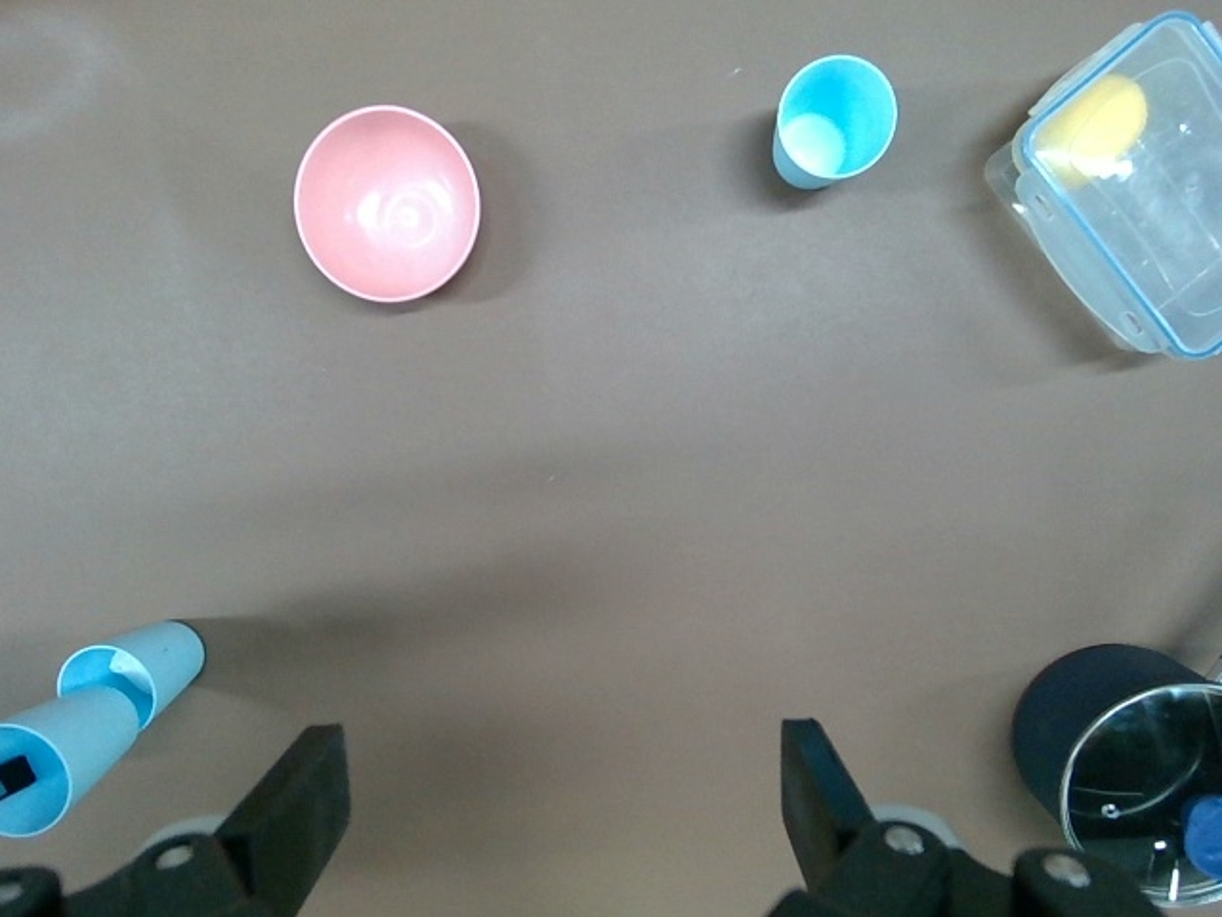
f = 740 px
How many m is the cup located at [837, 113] from the camera along each axis? The axes are x right, y down, z forward; give signed x, y, z.
(0.161, -0.253, 0.535)
